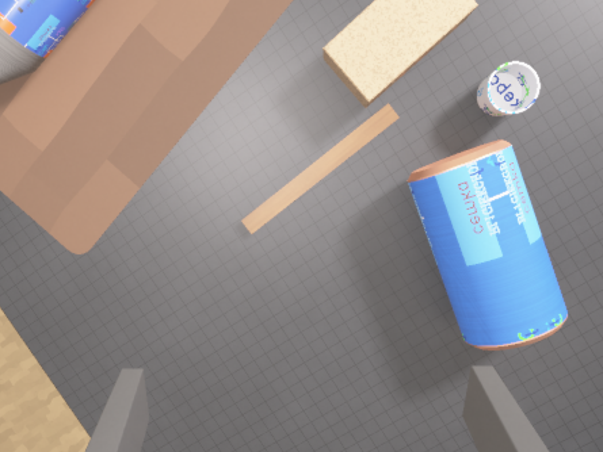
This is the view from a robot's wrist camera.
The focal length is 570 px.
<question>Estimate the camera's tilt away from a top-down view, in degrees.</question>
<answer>6</answer>
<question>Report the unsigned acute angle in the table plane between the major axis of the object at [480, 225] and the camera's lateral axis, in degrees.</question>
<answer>69</answer>
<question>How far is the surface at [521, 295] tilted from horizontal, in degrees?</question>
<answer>5</answer>
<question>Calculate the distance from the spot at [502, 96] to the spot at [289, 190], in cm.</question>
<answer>16</answer>
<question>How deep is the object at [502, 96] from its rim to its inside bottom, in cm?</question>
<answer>3</answer>
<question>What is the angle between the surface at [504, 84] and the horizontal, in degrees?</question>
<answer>0</answer>
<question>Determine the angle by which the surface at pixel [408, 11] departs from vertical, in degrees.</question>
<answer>90</answer>
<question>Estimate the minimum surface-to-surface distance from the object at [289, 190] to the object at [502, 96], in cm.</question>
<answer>5</answer>
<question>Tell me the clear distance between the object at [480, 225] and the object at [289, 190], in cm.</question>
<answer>4</answer>
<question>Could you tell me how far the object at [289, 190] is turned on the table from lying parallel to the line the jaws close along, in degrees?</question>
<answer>38</answer>
